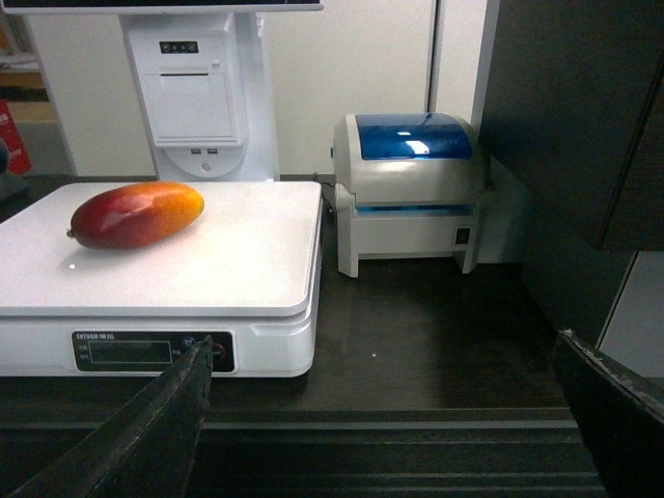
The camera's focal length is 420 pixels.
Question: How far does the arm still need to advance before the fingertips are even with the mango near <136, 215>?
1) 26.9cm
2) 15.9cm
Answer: 1

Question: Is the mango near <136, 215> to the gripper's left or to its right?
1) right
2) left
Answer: 2

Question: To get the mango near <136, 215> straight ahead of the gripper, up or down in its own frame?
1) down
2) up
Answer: 1

